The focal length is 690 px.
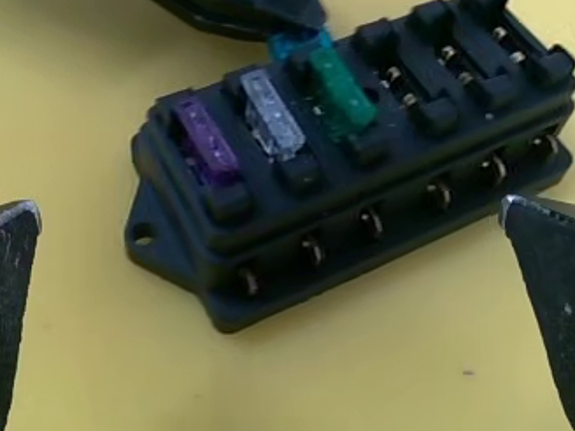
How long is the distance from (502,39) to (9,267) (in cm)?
12.7

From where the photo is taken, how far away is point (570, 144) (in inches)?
7.16

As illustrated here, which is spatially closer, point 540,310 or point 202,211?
point 540,310

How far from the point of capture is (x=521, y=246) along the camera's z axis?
0.105 metres

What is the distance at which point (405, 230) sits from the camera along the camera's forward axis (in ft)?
0.515

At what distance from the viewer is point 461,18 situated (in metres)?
0.165

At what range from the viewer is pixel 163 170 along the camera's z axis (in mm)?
146

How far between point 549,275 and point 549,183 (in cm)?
8.1

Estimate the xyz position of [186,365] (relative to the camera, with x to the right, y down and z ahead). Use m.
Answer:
(-0.022, 0.032, 0.151)

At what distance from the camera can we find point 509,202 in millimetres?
108

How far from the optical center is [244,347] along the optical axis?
155 millimetres

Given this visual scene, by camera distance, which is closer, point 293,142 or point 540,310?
point 540,310

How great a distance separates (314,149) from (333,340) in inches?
1.70

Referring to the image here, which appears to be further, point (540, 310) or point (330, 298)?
point (330, 298)

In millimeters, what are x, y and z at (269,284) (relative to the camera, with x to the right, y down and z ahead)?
(-4, 14, 147)

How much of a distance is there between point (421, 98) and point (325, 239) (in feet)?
0.123

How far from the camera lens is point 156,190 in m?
0.152

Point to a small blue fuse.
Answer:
[300,46]
